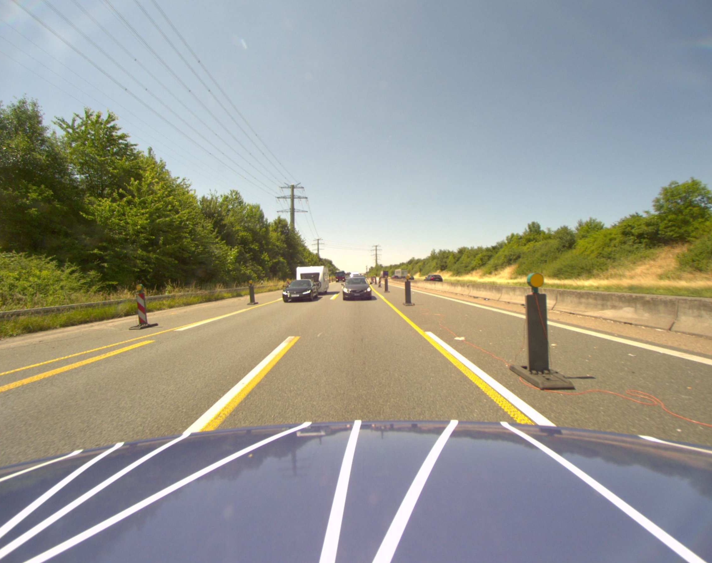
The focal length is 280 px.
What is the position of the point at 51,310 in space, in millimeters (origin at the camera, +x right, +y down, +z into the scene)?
(-11852, 1108, 11198)

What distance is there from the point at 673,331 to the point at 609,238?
125 ft

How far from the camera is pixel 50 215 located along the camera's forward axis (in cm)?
1669

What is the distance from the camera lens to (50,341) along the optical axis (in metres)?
8.73

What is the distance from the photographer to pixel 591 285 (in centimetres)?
2978

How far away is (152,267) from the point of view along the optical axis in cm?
1888

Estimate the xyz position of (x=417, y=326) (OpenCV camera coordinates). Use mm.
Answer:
(1926, 1412, 8908)

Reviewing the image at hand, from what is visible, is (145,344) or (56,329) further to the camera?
(56,329)

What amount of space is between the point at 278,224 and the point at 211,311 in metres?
56.9

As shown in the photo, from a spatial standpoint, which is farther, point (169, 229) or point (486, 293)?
point (169, 229)

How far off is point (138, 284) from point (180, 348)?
17.8m

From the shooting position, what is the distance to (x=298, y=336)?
7.93 m

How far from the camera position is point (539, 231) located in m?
65.8

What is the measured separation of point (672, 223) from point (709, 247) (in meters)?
6.26

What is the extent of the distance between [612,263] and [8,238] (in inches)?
2089

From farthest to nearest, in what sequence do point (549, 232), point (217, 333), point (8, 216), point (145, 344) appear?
point (549, 232)
point (8, 216)
point (217, 333)
point (145, 344)

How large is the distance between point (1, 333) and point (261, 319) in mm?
7678

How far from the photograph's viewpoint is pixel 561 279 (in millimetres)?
37044

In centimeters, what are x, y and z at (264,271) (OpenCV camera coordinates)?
(-1286, -141, 4024)

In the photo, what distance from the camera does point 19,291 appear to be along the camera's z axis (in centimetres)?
1133

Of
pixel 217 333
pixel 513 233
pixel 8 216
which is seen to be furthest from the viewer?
pixel 513 233

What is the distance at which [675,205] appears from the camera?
1134 inches

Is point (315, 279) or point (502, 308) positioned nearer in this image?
point (502, 308)
